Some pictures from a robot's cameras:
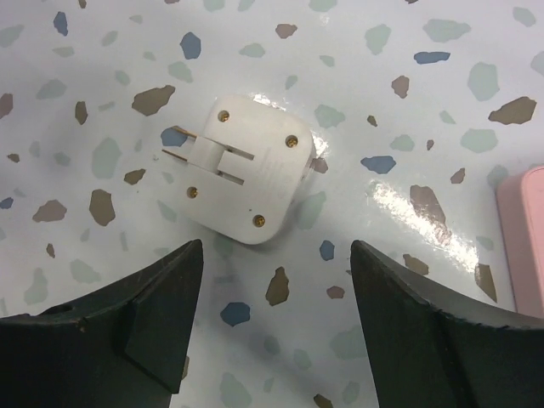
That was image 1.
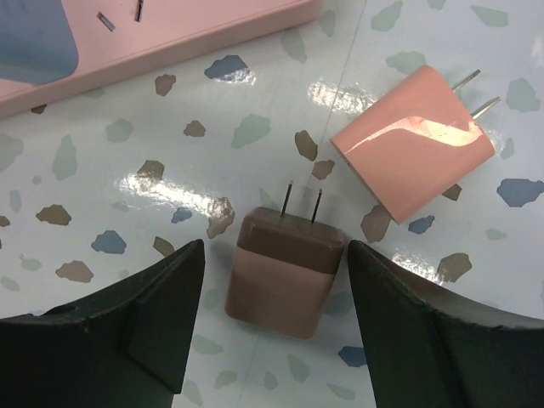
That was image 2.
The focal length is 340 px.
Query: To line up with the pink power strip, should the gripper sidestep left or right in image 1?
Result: right
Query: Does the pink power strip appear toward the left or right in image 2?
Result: left
